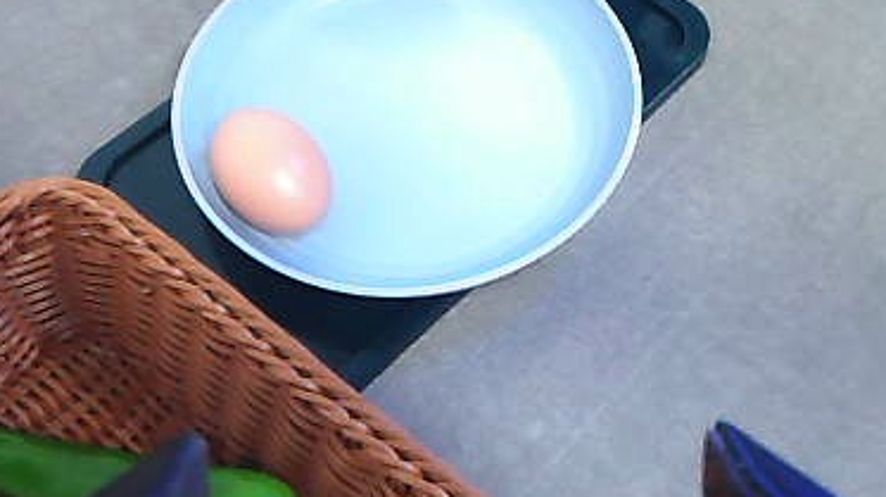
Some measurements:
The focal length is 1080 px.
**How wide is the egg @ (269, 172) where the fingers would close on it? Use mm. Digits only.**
55

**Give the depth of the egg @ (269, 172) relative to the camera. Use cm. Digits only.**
42.4

